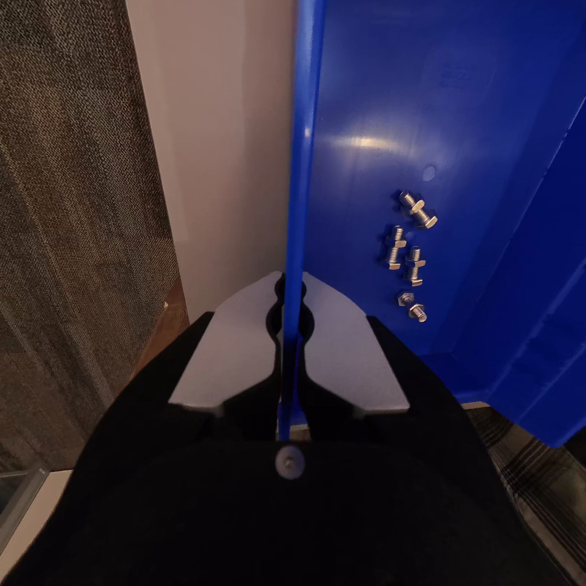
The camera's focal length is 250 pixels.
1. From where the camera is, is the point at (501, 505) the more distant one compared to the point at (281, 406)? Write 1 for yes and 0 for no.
0
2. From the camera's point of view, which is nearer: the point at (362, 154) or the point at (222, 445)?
The point at (222, 445).
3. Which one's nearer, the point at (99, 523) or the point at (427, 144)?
The point at (99, 523) is nearer.
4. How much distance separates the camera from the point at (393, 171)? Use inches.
Somewhere near 6.3 inches.
